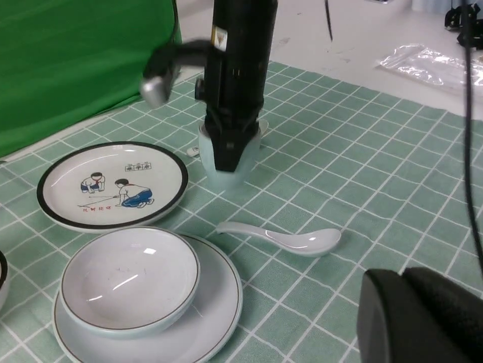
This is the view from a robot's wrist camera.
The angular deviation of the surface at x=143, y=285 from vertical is 85°.
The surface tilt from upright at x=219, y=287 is 71°.
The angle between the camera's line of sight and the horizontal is 36°.
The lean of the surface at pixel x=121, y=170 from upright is 89°.
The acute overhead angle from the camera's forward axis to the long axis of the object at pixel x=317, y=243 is 81°.
